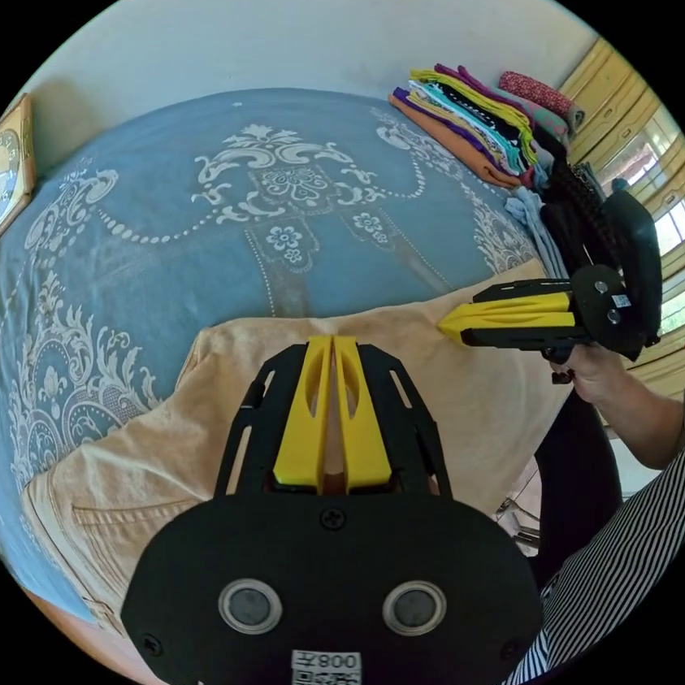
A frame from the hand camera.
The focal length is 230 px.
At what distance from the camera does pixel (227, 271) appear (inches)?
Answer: 11.3 in
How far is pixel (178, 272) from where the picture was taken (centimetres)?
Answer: 26.7 cm
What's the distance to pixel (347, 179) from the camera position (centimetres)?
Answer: 40.9 cm
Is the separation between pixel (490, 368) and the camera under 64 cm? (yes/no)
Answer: yes
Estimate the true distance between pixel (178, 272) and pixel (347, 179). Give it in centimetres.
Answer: 37.0 cm
